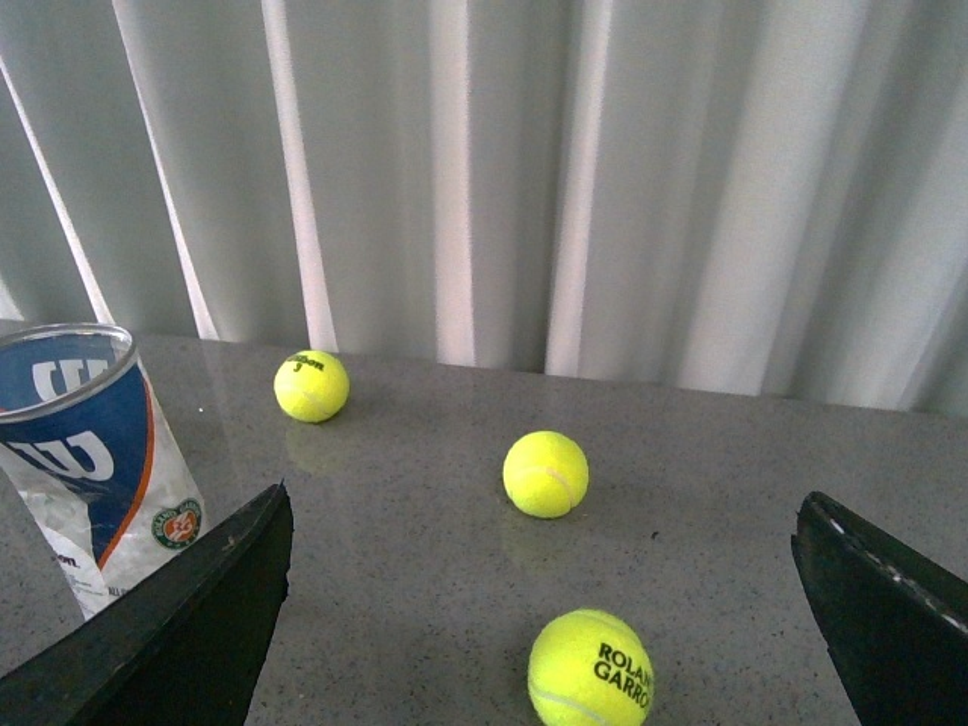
What is the distance that the fingertips are from the can?
Estimated at 25 cm.
Next target the ball: what gripper-frame move gets the fingertips there?
About 4 cm to the right, 21 cm down and 11 cm forward.
